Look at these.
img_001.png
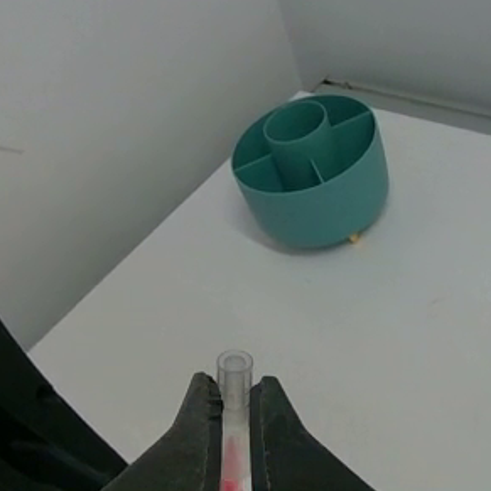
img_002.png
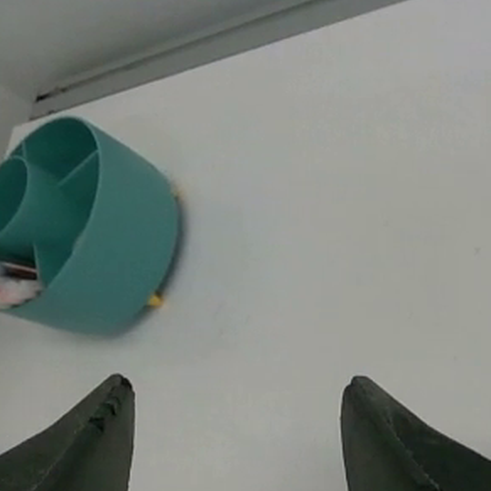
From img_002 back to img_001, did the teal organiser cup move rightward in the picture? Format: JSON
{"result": "yes"}

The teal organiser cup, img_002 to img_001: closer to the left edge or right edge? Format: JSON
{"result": "right edge"}

